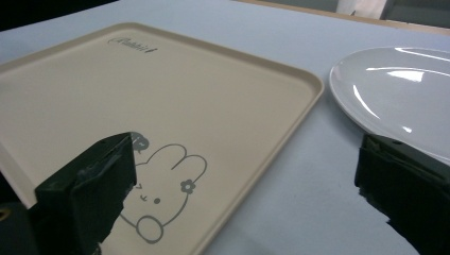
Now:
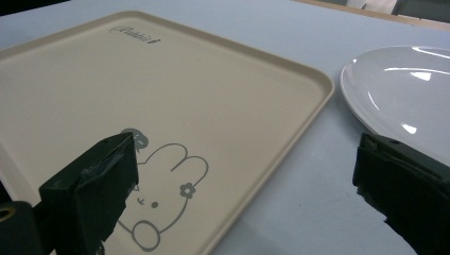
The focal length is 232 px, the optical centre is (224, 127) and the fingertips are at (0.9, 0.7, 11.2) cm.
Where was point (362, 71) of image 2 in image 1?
[349, 71]
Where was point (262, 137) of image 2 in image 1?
[257, 135]
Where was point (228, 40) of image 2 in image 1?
[222, 47]
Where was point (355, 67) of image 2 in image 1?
[342, 67]
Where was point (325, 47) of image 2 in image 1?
[314, 50]
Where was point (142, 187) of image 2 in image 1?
[145, 185]
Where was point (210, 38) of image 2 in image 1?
[205, 46]
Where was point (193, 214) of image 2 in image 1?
[194, 208]
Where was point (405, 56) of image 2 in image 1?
[389, 56]
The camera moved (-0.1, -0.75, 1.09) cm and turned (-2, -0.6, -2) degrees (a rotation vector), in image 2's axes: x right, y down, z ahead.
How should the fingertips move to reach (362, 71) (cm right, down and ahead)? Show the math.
Match in image 1: (349, 71)
Lens distortion: small
Corrected for the turn = (349, 71) rotated by (2, 0.6, 2) degrees = (355, 67)
Parallax in x = 355 - 362 = -7 px, too small to triangulate
Depth ≈ 25.1 cm
Right of the camera ≈ 15.1 cm
Down from the camera ≈ -6.1 cm
From the fingertips = (right, down, depth) - fingertips = (15.1, -6.1, 25.1) - (0.9, 0.7, 11.2) = (14.2, -6.8, 13.9) cm
Between the fingers? no
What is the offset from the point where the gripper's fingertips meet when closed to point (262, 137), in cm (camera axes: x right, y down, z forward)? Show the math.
Match in image 1: (257, 135)
Lens distortion: small
Corrected for the turn = (257, 135) rotated by (2, 0.6, 2) degrees = (259, 128)
Parallax in y = 128 - 137 = -9 px, too small to triangulate
Depth ≈ 19.7 cm
Right of the camera = (x - centre x) · depth / focal length = (262 - 224) · 19.7 / 232 = 3.2 cm
Down from the camera = (y - centre y) · depth / focal length = (137 - 127) · 19.7 / 232 = 0.8 cm
From the fingertips = (right, down, depth) - fingertips = (3.2, 0.8, 19.7) - (0.9, 0.7, 11.2) = (2.3, 0.1, 8.5) cm
Between the fingers? no
